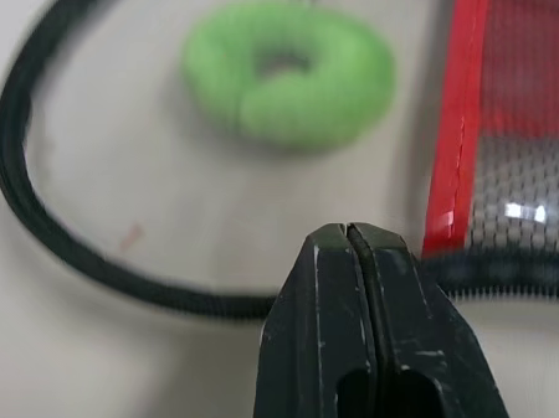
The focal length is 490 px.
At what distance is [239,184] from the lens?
0.404ft

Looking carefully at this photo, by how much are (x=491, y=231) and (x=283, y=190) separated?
49mm

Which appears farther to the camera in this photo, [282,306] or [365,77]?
[365,77]

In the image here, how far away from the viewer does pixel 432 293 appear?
0.07m

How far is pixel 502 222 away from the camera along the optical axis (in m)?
0.10

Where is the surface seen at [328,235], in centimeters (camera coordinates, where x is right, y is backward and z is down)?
(0.9, -8.5, 0.4)

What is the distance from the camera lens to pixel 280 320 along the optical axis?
2.80 inches

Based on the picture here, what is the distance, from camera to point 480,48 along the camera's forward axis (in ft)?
0.42

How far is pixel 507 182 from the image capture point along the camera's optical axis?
4.29 inches

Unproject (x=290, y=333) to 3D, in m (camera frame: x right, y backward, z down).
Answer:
(0.001, -0.067, 0.017)

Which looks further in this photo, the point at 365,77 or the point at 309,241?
the point at 365,77

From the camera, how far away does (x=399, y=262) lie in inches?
2.94

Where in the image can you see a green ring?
(288,72)

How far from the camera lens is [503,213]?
0.10m

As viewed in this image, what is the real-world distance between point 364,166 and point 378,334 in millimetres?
66

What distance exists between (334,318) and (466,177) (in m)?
0.06

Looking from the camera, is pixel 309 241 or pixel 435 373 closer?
pixel 435 373
